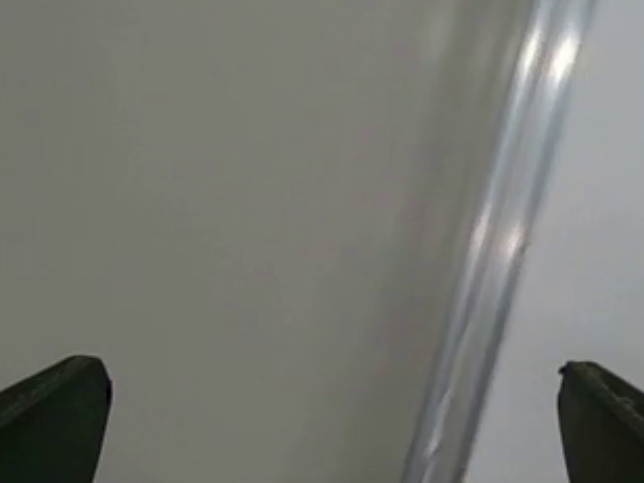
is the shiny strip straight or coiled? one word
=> Straight
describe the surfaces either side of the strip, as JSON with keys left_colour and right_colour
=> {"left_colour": "grey", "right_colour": "pale bluish grey"}
Which is closer to where the photo was taken from, pixel 463,128 or pixel 53,109? Answer in a sentence.
=> Pixel 53,109 is nearer the lens.
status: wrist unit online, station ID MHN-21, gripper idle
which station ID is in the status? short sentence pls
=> The station ID is MHN-21.
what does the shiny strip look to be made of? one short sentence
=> It looks like metal, possibly aluminium.
Along the camera's viewing axis, how much farther is the aluminium rail @ 511,214 than pixel 216,274? Tell me briefly.
=> Approximately 10.2 cm.
